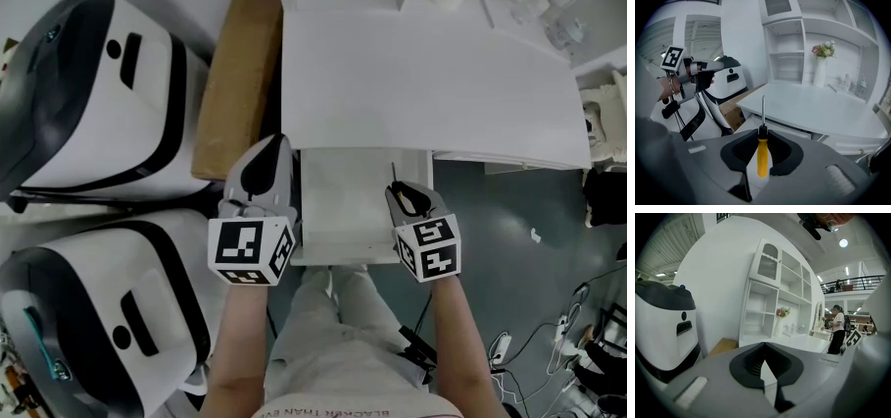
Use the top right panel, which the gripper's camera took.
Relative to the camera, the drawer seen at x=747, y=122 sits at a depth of 33 cm.
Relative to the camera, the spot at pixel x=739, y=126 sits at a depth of 46 cm.
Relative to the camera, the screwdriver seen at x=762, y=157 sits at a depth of 9 cm.
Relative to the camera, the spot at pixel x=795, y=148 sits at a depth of 5 cm.
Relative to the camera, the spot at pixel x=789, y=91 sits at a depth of 34 cm.
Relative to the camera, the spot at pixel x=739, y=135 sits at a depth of 8 cm.
